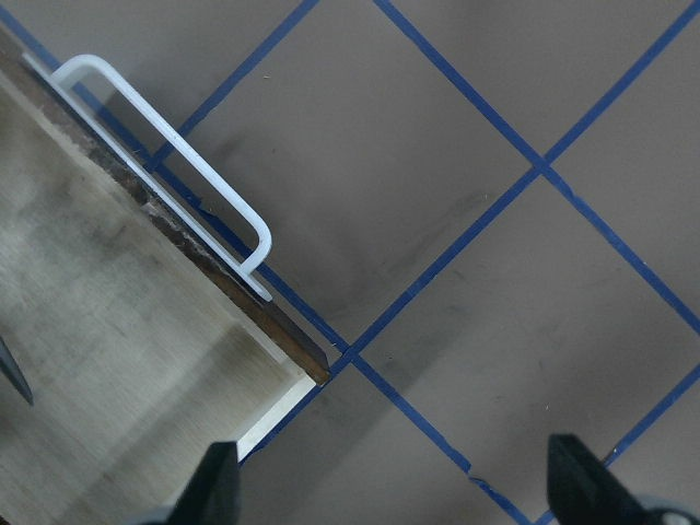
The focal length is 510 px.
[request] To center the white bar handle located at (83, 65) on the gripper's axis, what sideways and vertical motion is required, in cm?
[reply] left 17.4 centimeters; up 16.1 centimeters
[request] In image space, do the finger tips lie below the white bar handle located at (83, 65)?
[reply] yes
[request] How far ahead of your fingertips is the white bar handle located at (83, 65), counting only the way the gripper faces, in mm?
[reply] 158 millimeters
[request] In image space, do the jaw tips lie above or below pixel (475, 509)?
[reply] above
